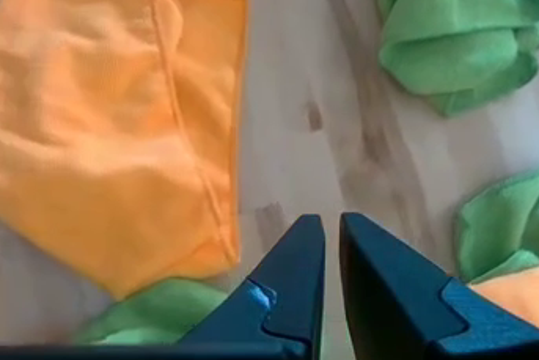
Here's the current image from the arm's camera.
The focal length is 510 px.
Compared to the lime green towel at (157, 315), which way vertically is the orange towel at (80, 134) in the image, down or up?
Up
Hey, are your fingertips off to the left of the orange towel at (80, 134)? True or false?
False
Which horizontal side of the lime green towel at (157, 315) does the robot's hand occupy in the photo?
Right
